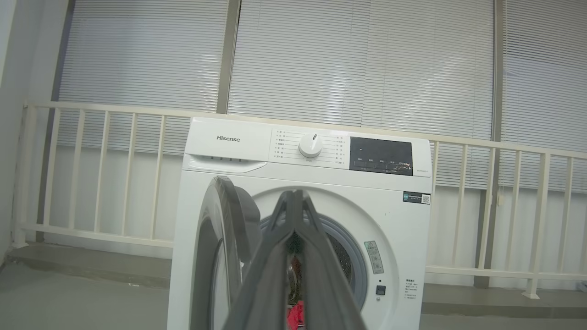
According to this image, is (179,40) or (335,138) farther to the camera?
(179,40)

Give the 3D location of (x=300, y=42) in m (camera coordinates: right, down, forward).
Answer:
(0.047, -0.688, 1.312)

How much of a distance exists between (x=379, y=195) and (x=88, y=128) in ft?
4.954

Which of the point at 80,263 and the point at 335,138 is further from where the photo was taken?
the point at 80,263

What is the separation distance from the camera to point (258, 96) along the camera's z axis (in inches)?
51.16

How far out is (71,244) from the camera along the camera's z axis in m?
1.225

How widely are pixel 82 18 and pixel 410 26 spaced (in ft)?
6.556

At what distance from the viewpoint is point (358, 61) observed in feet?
4.287

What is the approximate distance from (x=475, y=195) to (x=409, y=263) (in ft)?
3.721

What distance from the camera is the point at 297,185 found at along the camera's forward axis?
19.73 inches

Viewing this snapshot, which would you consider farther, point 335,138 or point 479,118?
point 479,118

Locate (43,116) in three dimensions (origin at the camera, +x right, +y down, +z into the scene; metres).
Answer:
(-1.410, -0.244, 1.197)

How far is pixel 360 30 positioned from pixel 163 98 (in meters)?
1.218

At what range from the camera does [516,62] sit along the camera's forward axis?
1.291 m

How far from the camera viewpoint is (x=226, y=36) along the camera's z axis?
4.253 ft

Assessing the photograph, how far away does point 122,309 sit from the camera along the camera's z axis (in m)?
0.949

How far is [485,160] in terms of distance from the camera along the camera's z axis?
4.073 feet

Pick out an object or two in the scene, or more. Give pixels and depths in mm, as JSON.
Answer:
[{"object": "cream railing", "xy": [91, 174], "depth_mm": 1173}, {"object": "machine", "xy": [311, 178], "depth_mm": 505}]
